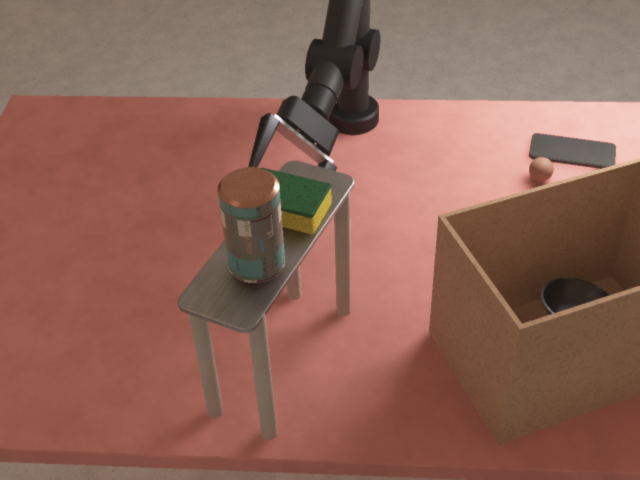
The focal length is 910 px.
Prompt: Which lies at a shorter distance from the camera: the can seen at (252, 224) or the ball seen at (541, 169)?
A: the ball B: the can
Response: B

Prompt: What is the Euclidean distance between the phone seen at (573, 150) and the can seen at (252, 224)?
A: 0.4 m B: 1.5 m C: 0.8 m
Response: C

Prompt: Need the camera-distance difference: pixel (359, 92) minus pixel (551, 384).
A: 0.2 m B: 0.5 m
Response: B

